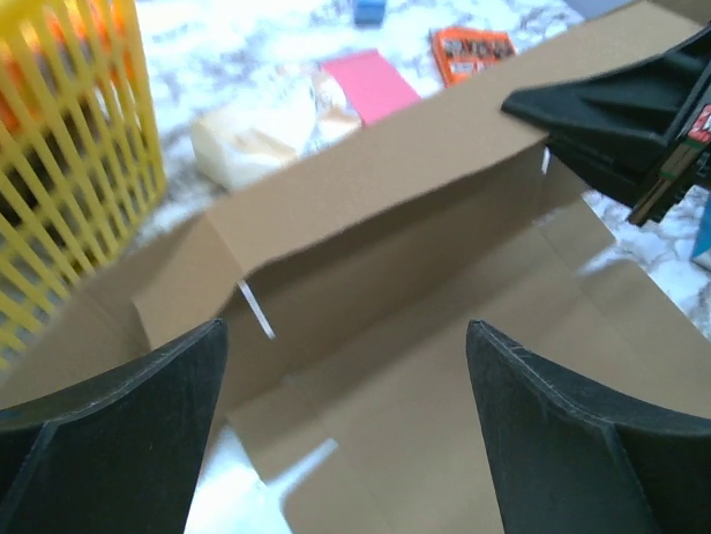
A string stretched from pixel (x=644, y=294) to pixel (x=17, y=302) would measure 51.2 cm.
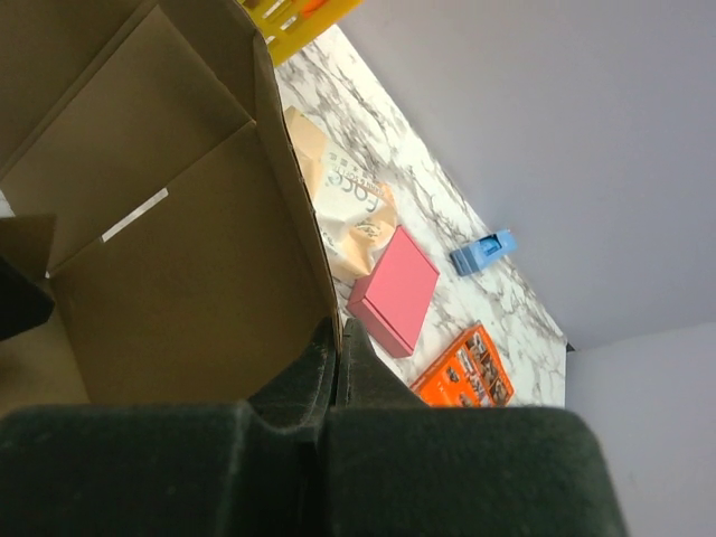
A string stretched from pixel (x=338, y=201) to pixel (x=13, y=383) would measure 24.4 cm.
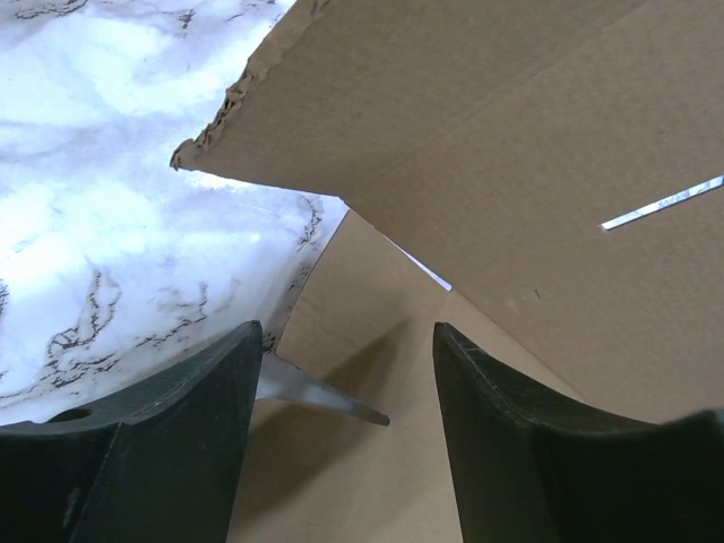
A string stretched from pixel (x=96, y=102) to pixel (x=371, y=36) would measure 10.1 cm.
